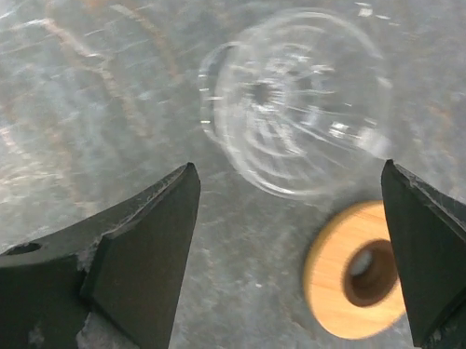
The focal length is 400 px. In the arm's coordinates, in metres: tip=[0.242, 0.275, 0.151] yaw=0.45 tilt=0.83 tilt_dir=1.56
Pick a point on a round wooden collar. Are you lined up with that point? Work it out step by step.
Round wooden collar: at (352, 293)
Spot straight below the gripper: (198, 119)
Offset right in the picture ~ 0.116 m
Offset up in the picture ~ -0.151 m
Picture right, in the arm's axes = (cos(yaw), sin(yaw)) = (cos(0.45), sin(0.45)) = (0.900, 0.435)
Picture up, in the arm's axes = (-sin(yaw), cos(yaw)) = (-0.435, 0.900)
Move = offset right * picture right + offset up * picture up = 0.116 * (0.900, 0.435) + (-0.151) * (-0.435, 0.900) = (0.170, -0.085) m
Target = tip + move = (0.242, 0.275) + (0.170, -0.085) = (0.412, 0.190) m
Distance to move = sqrt(0.170**2 + (-0.085)**2) = 0.190 m
Lined up (within 0.02 m)? 0.190 >= 0.02, so no
